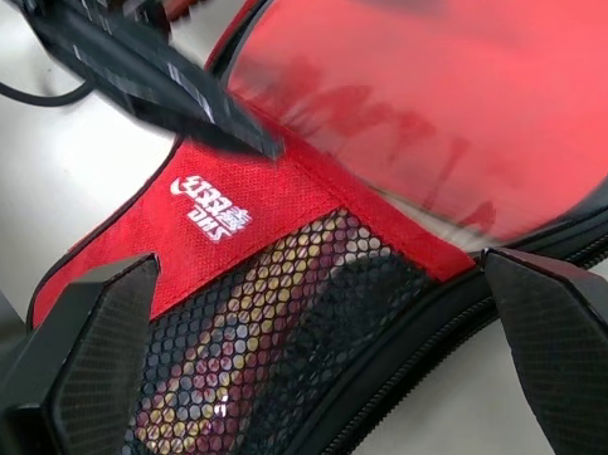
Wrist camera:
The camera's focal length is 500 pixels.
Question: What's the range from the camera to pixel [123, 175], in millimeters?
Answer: 210 millimeters.

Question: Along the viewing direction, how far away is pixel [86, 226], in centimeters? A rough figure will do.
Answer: 21 centimeters.

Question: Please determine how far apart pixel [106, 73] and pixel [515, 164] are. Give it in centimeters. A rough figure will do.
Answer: 12 centimeters.

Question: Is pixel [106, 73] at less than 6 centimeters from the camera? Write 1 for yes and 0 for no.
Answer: 0

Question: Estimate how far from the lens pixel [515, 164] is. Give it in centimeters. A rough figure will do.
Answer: 16 centimeters.

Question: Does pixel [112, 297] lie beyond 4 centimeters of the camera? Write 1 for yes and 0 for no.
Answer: 1

